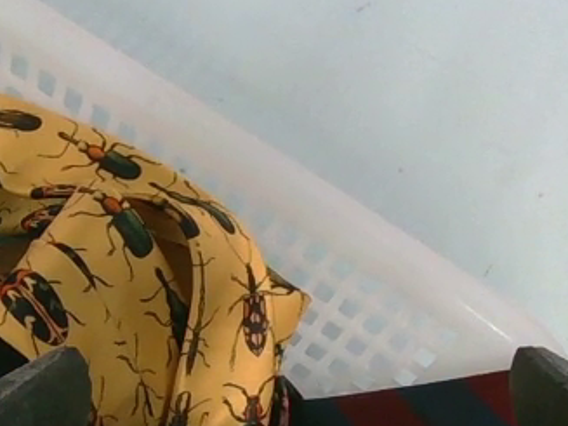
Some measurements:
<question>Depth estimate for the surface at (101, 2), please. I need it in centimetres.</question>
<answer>39.9 cm.</answer>
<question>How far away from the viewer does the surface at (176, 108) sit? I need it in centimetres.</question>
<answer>24.2 cm.</answer>
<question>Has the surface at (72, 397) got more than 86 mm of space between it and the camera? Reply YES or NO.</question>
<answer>YES.</answer>
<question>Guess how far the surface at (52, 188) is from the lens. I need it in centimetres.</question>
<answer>23.1 cm.</answer>
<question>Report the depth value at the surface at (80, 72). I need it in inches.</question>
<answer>9.6 in.</answer>
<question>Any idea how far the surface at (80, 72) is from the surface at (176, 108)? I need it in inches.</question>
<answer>1.3 in.</answer>
